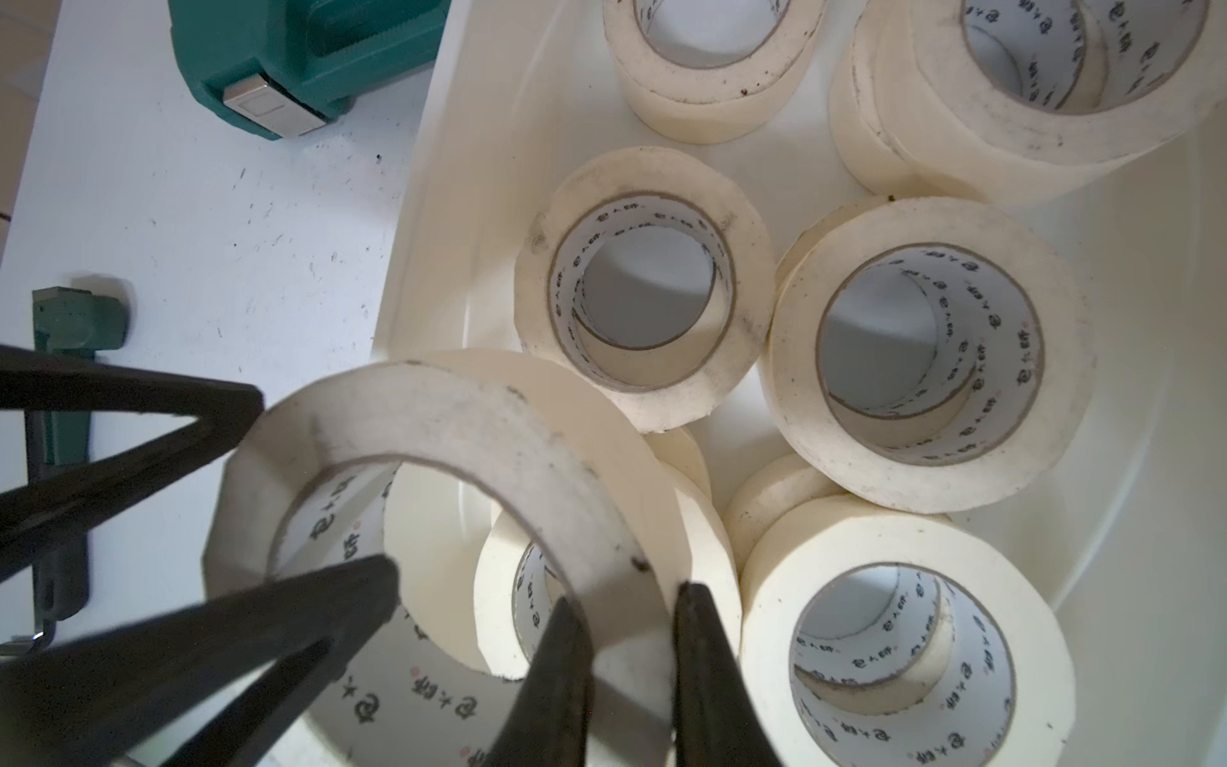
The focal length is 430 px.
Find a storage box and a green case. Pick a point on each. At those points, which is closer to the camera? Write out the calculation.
Storage box: pixel (424, 218), depth ~ 18.8 cm
Green case: pixel (287, 60), depth ~ 24.9 cm
Compare the depths: 18.8 < 24.9
Answer: storage box
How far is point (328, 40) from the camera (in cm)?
25.6
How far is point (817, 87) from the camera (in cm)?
24.1
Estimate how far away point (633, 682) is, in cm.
7.4
